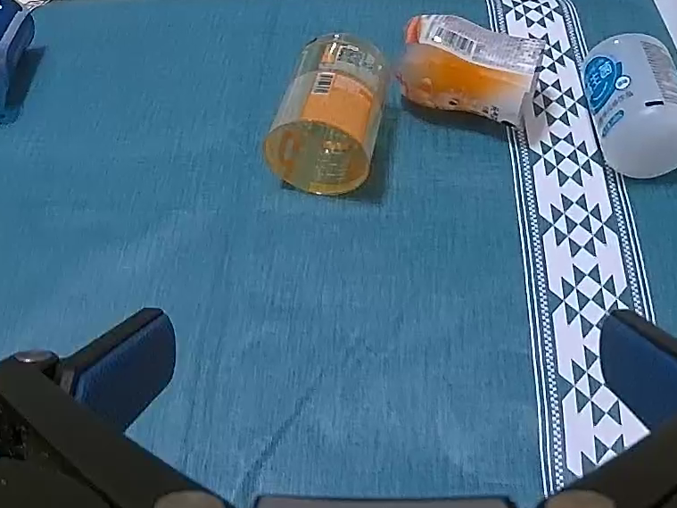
After a 180-degree roll of the camera about its lens axis, is the white-blue cup at pixel (x=638, y=105) pictured to the left or right of the crumpled orange cup at pixel (x=466, y=74)?
a) left
b) right
Answer: a
Would turning the camera to the left make the white-blue cup at pixel (x=638, y=105) drift toward the edge of the frame?
a) yes
b) no
Answer: a
